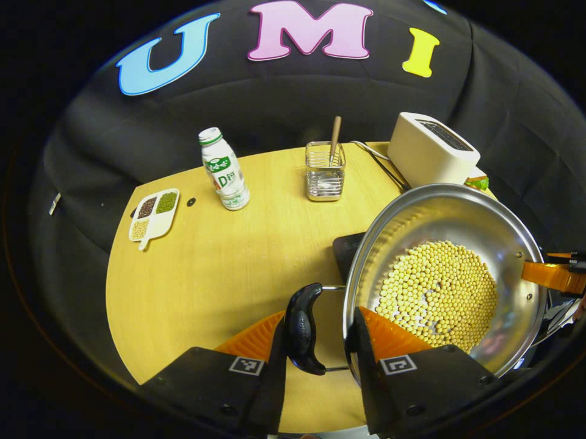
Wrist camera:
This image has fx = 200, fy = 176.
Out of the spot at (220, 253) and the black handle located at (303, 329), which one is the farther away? the spot at (220, 253)
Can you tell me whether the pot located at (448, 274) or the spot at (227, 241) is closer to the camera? the pot located at (448, 274)
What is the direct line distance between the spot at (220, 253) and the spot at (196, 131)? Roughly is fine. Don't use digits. sixteen inches
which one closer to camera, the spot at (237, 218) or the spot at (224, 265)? the spot at (224, 265)
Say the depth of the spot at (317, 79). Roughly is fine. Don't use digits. fifteen inches
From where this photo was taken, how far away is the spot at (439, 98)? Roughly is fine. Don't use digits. fifteen inches
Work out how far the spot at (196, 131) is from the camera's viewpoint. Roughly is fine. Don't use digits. eighteen inches
